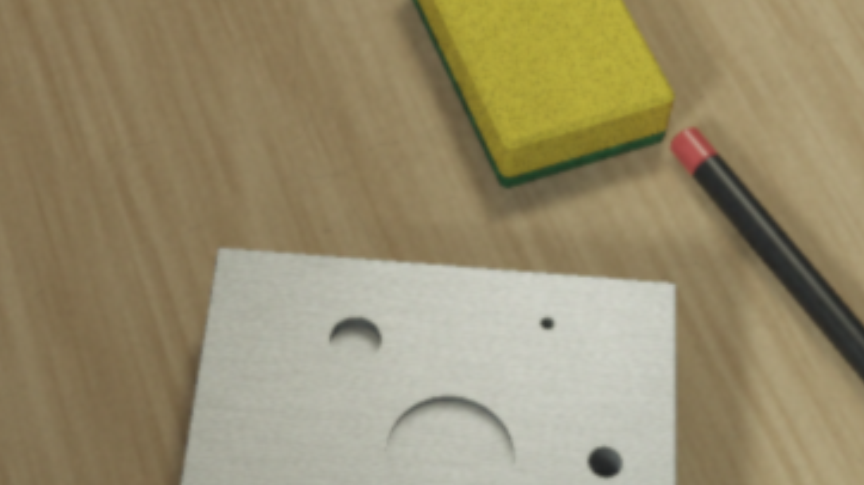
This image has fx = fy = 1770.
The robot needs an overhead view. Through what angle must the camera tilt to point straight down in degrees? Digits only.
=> 32
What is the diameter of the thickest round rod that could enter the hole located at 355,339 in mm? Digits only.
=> 15
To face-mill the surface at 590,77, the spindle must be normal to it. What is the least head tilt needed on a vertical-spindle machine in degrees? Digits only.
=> 0
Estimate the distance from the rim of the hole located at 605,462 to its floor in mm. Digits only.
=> 17
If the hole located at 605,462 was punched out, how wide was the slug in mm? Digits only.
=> 10
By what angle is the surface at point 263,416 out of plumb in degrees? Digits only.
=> 90
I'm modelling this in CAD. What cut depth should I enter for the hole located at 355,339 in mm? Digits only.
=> 6
